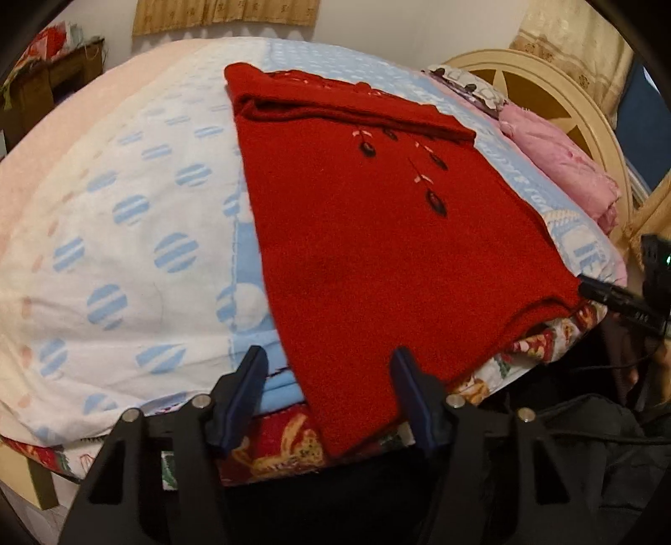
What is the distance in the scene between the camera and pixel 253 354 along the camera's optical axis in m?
0.099

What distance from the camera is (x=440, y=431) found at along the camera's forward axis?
6.5cm

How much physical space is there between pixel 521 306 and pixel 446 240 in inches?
3.05

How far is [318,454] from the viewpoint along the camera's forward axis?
3.74 inches

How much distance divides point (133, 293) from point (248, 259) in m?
0.067

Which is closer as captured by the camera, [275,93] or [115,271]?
[115,271]

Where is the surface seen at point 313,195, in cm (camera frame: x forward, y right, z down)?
(15.9, -1.0, -5.9)

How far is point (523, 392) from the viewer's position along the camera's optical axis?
144mm

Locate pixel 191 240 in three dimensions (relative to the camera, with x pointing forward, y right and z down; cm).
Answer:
(12.8, -7.9, -2.6)

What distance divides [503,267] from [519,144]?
29.51 inches

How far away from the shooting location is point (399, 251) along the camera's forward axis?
15.1 centimetres

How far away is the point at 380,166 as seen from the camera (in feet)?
0.645

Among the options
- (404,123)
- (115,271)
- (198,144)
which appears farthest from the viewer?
(404,123)

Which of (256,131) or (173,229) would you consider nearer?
(173,229)

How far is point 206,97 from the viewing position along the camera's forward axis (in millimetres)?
231

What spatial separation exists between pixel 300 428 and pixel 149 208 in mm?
154

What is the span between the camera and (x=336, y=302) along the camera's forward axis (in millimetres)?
127

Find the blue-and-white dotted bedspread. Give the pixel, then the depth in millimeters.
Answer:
(139,235), 118 millimeters

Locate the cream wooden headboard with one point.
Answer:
(541, 88)
